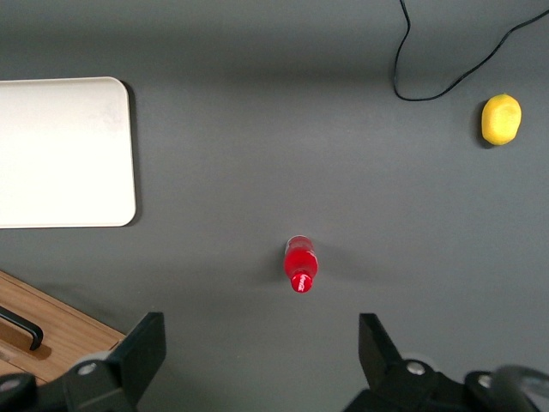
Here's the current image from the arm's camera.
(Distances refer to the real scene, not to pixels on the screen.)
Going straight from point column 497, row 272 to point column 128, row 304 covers 69.8 centimeters.
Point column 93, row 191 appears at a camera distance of 61.1 centimeters.
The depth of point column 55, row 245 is 62.6 centimeters.
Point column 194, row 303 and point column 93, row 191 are 28.1 centimeters apart.
